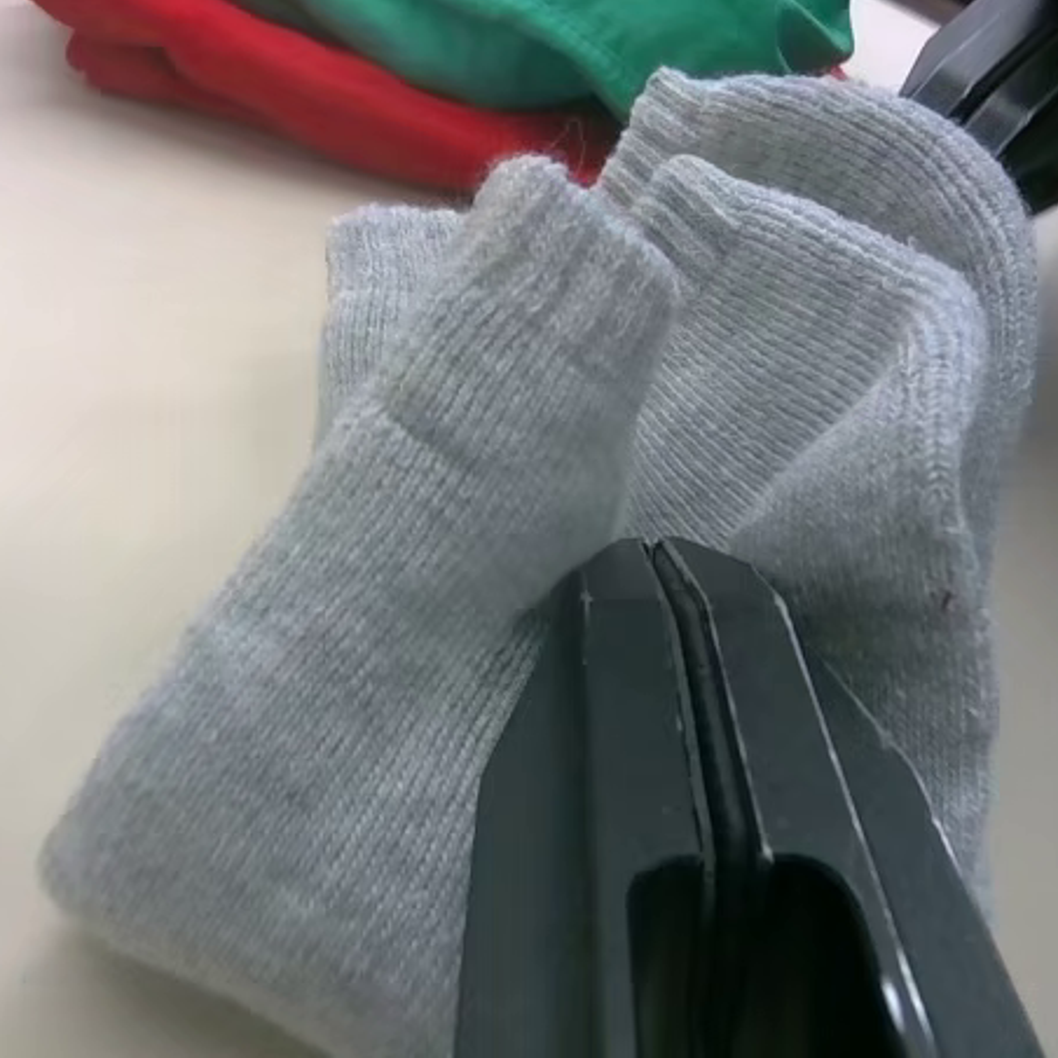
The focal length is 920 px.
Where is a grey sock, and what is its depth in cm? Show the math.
Location: (260, 836)
Edge pixels: (224, 992), (615, 211)
Size in the image = √((615 - 224)² + (992 - 211)²) = 873 px
Real size ≈ 7.7 cm
Depth = focal length × real size / size in the image = 920 × 7.7 / 873 = 8.1 cm
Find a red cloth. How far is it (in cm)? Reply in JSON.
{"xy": [157, 38], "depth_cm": 19.5}
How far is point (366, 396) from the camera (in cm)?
8.4
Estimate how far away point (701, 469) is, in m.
0.10
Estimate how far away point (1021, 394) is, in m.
0.10
